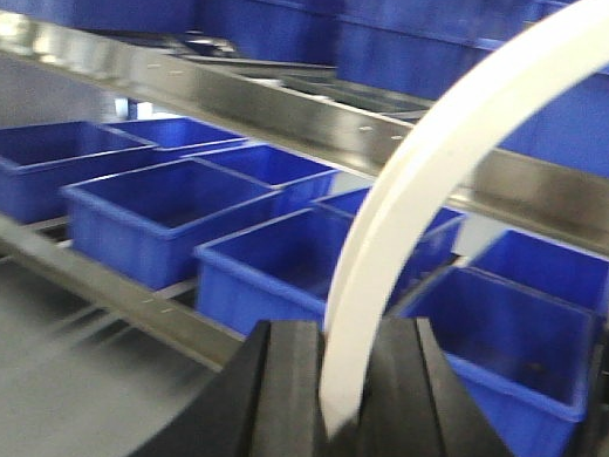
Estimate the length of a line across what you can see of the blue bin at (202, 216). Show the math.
Physical size: about 54.4 cm
Edges: (72, 246), (274, 200)
Size in the image = sqrt((274 - 72)^2 + (246 - 200)^2) = 207 px
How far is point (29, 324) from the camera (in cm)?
175.4
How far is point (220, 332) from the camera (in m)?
1.260
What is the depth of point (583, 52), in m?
0.089
